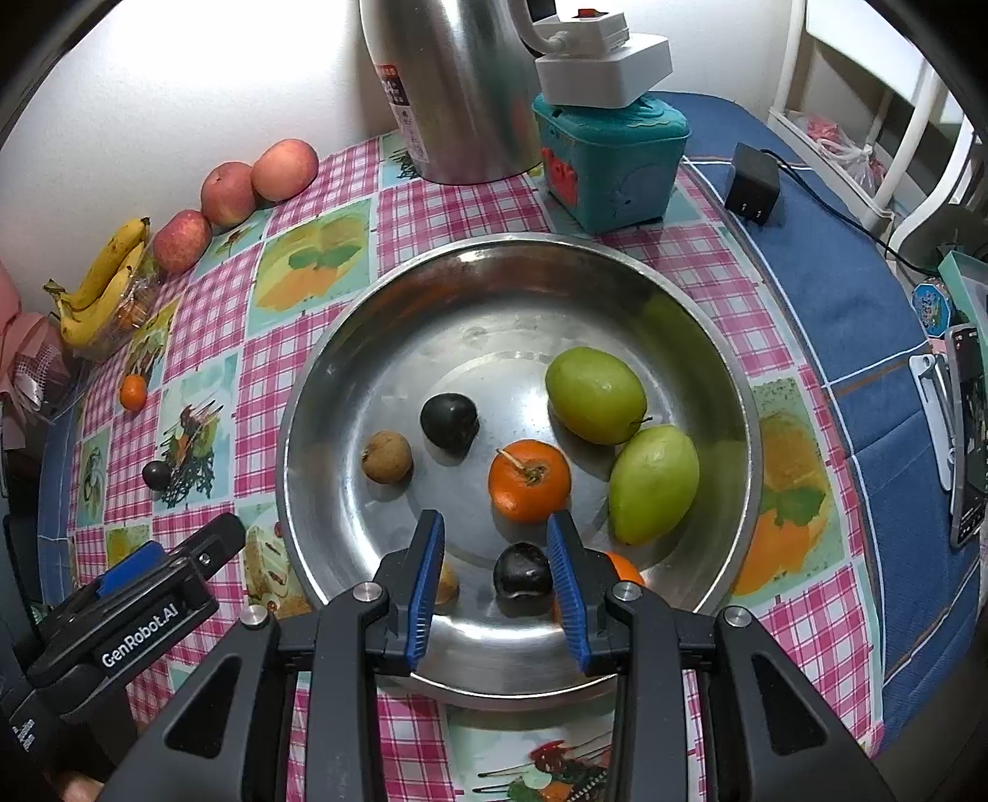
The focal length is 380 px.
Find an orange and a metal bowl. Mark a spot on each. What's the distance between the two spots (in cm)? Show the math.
Orange: pixel (530, 485), depth: about 15.2 cm
Metal bowl: pixel (475, 318), depth: about 21.4 cm
Gap in the image plane: about 9.0 cm
Depth gap = 21.4 - 15.2 = 6.2 cm
Distance = sqrt(gap in the image plane^2 + depth gap^2) = sqrt(9.0^2 + 6.2^2) = 10.9 cm
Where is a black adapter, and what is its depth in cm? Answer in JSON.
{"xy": [753, 185], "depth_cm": 18.5}
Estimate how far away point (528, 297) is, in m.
0.207
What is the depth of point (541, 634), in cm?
15.6
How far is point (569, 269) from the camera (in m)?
0.192
